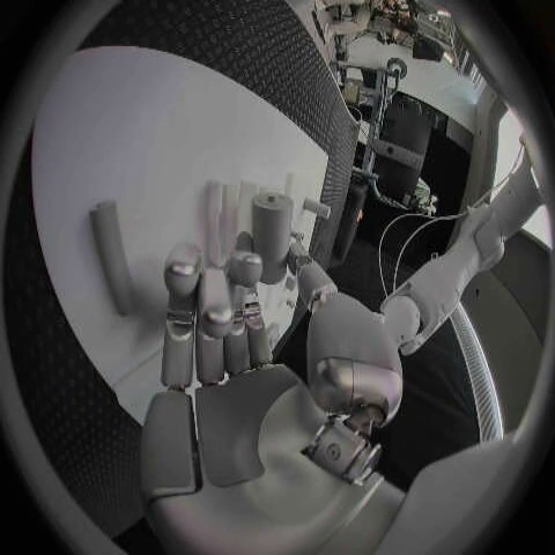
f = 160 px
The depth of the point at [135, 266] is 7cm.
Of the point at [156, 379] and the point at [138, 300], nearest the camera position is the point at [138, 300].
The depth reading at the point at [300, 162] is 19cm.
